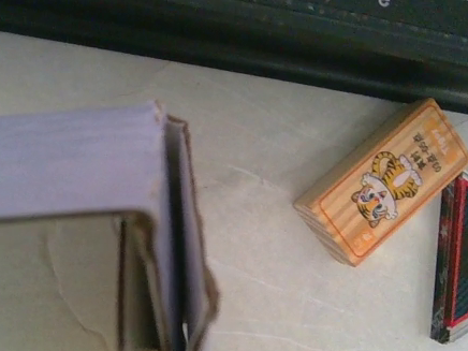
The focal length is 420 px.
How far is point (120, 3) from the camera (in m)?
0.109
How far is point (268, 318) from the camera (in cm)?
16.0
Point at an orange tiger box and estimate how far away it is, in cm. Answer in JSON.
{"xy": [414, 155], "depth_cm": 14.8}
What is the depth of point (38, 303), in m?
0.139
